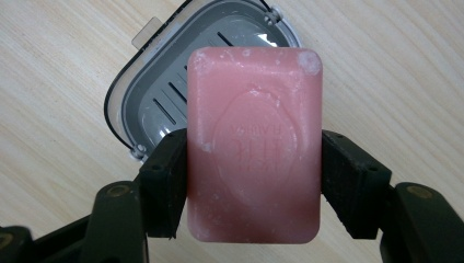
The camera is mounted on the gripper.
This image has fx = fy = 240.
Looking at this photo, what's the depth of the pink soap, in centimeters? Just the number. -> 8.4
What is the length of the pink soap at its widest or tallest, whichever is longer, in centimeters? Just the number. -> 7.2
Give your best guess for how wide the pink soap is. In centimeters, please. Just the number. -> 4.9
